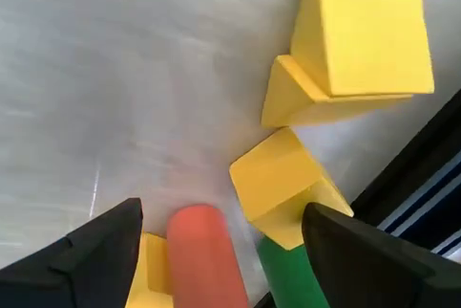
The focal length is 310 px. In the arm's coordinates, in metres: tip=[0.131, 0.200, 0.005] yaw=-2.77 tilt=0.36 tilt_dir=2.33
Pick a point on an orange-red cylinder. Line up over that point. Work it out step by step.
Orange-red cylinder: pixel (200, 258)
Going straight down, the gripper lands at: (218, 183)
Gap right in the image: about -0.011 m
Gap up in the image: about -0.016 m
Image right, in the arm's axes = (cos(yaw), sin(yaw)) = (cos(-2.77), sin(-2.77)) = (-0.932, -0.363)
Image up, in the arm's axes = (-sin(yaw), cos(yaw)) = (0.363, -0.932)
Move = gap right * image right + gap up * image up = -0.011 * (-0.932, -0.363) + (-0.016) * (0.363, -0.932) = (0.004, 0.019) m
Goal = tip + move = (0.131, 0.200) + (0.004, 0.019) = (0.135, 0.219) m
Length of the move = sqrt(0.004^2 + 0.019^2) = 0.019 m
Already lined up (within 0.02 m)? 0.019 < 0.02, so yes
